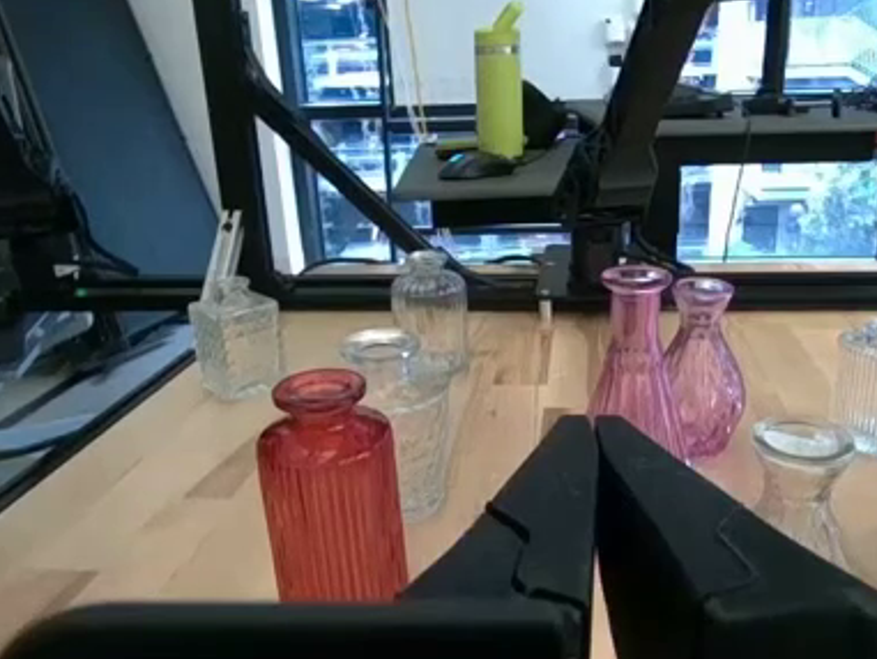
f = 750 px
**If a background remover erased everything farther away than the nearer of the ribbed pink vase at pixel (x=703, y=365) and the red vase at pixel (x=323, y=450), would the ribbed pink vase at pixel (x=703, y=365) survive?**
No

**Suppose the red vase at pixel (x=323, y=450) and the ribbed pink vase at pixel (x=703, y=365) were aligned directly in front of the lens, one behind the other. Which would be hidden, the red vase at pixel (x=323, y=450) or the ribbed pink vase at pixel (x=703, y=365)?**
The ribbed pink vase

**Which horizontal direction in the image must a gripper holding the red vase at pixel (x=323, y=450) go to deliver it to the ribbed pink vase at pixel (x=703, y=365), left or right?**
Right

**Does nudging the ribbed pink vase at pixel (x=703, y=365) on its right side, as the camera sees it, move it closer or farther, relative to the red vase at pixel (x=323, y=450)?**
Closer

